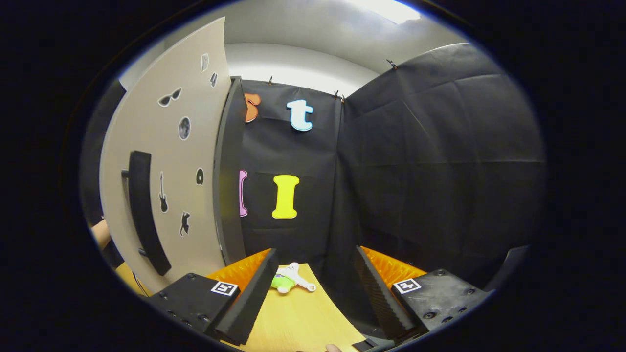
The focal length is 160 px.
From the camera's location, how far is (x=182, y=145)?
18.2cm

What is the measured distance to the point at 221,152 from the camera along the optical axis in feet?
1.187

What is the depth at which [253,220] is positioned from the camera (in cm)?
87.0

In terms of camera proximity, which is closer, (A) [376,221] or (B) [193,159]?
(B) [193,159]

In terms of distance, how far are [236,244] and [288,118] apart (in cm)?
85.8

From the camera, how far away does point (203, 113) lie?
23.6 centimetres

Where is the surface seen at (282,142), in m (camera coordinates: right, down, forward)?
(-0.194, -0.261, 0.925)

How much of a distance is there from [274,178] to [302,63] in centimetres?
114.0

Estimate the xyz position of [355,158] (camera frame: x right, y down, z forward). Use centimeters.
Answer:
(25.3, -14.8, 92.9)

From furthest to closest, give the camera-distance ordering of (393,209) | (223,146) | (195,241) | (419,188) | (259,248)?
(259,248) > (393,209) > (419,188) > (223,146) > (195,241)

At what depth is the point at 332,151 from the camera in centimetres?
107.4

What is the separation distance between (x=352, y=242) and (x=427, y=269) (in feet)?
1.739

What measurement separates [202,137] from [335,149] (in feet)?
3.008

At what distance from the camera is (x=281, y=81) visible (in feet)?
2.999

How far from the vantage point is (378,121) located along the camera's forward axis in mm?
747

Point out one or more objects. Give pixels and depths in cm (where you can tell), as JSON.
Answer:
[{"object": "black cloth wall", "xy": [440, 161], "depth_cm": 43.5}, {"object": "long dark handle", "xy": [144, 210]}, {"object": "light wooden table", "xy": [303, 318]}, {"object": "cabinet door", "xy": [190, 161], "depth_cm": 22.2}]

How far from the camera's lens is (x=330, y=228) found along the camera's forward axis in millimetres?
1065

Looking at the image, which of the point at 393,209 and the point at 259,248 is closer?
the point at 393,209
